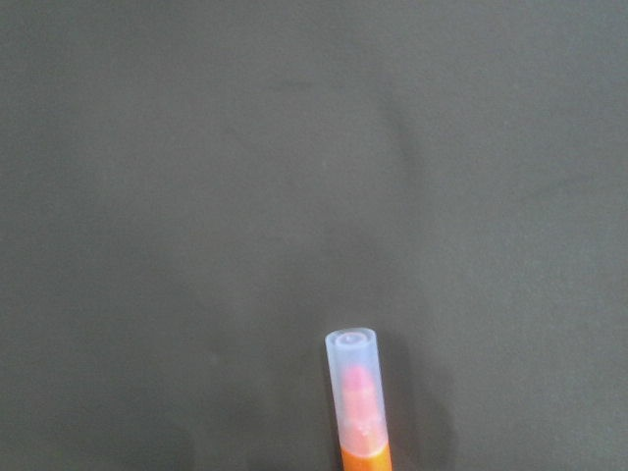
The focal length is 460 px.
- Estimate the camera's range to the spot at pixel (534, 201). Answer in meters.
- 0.141 meters
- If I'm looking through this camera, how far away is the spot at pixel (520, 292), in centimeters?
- 14.6 centimeters
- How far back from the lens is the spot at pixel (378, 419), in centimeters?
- 14.0 centimeters
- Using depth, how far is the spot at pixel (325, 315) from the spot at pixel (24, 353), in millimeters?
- 98 millimeters
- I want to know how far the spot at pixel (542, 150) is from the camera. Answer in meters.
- 0.138 meters
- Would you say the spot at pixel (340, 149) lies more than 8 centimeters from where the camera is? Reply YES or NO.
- YES
